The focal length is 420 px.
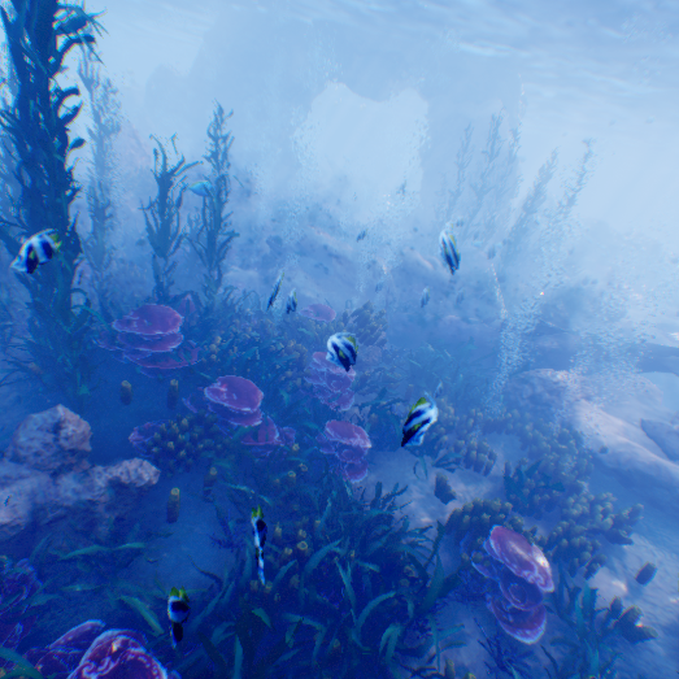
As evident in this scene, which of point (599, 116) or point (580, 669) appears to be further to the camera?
point (599, 116)

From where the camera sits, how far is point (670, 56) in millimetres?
20741

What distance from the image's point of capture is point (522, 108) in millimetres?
33064

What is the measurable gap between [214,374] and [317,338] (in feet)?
11.3

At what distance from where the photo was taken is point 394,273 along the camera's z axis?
2011cm

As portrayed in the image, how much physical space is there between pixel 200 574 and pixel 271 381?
4.17 meters

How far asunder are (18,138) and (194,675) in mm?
7171

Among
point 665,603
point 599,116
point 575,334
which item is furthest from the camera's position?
point 599,116

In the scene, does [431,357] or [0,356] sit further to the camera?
[431,357]

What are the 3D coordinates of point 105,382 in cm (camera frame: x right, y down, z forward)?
(-447, 83, 791)

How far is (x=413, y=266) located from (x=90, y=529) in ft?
52.5

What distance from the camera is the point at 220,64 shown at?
103 ft

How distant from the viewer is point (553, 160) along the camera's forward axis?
80.0 ft

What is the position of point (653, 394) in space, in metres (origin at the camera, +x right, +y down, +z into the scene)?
(9.99, 1.75, 13.22)

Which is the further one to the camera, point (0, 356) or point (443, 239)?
point (0, 356)

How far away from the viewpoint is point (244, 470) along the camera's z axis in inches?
283

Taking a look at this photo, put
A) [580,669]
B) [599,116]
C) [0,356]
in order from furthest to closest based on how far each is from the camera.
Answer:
[599,116]
[0,356]
[580,669]

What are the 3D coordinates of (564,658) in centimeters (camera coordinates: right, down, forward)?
(317, 452, 579)

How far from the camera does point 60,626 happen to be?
16.2 ft

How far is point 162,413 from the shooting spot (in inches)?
309

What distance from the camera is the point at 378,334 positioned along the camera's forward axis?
11400mm

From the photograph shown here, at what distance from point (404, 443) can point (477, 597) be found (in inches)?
171

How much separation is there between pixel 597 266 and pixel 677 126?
1606 cm
